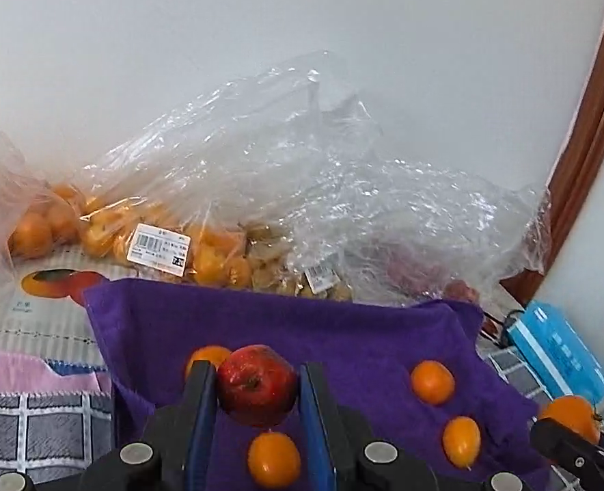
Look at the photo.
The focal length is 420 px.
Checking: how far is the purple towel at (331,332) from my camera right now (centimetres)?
It's roughly 37.2 cm from the lens.
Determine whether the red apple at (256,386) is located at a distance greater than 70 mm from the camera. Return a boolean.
true
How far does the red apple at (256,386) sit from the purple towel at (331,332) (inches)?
I get 10.7 in.
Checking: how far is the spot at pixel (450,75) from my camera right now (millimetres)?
It's about 487 mm away.
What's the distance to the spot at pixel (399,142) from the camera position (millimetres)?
Estimated at 513 mm.
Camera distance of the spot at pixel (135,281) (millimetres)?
Estimated at 295 mm.
